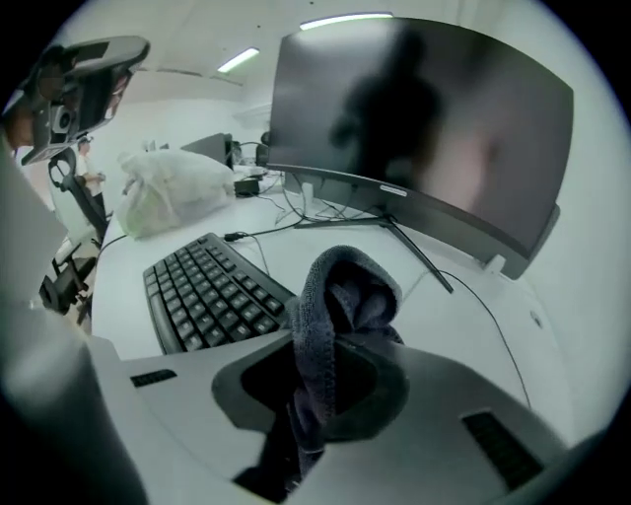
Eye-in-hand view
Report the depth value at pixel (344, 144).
Roughly 23.8 centimeters.
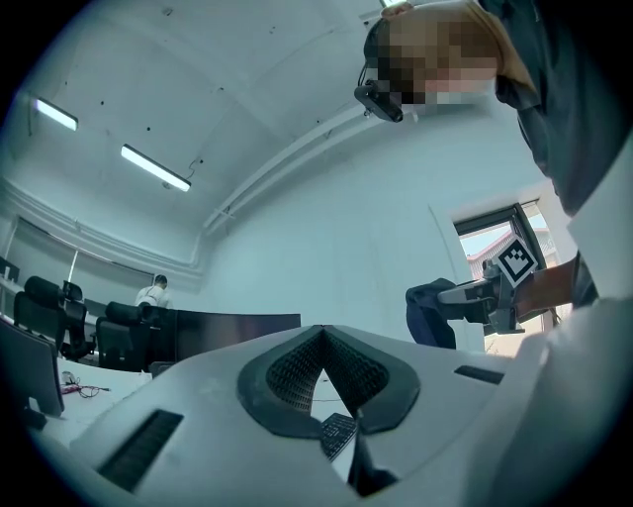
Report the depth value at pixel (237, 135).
Roughly 160.4 centimeters.
